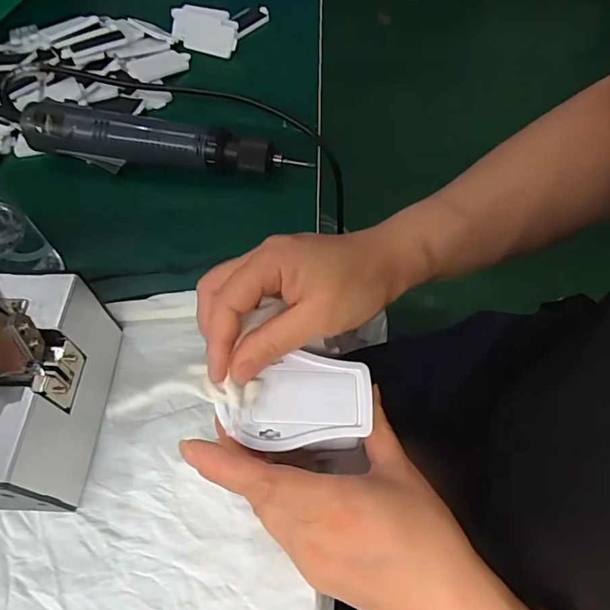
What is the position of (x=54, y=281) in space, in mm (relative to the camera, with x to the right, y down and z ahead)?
(-151, -14, 288)

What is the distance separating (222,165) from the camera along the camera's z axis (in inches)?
16.38

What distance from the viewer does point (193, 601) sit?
0.27 meters

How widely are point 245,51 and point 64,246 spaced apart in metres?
0.29

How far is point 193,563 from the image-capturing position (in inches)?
10.90

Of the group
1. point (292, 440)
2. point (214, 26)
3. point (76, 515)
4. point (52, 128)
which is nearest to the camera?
point (292, 440)

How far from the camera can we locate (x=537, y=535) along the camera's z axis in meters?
0.27

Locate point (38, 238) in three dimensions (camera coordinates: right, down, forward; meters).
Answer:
(-0.211, -0.053, 0.378)

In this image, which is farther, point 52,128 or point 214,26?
point 214,26

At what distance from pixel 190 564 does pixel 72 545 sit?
0.07m

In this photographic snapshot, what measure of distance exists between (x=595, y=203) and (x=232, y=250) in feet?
0.93

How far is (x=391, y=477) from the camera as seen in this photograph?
255 millimetres

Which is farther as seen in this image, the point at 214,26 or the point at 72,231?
the point at 214,26

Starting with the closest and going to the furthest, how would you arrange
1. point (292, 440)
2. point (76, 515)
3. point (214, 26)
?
point (292, 440) < point (76, 515) < point (214, 26)

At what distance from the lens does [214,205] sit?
1.402 feet

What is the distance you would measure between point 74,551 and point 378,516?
0.18 m

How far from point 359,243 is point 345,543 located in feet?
0.51

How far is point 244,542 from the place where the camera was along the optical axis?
0.28 meters

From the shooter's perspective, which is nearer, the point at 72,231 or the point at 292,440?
the point at 292,440

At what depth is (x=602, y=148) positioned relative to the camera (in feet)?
1.01

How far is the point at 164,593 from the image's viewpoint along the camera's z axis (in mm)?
269

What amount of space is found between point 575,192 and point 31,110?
17.90 inches

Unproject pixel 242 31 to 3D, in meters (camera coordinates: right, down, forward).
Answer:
(-0.070, -0.307, 0.539)
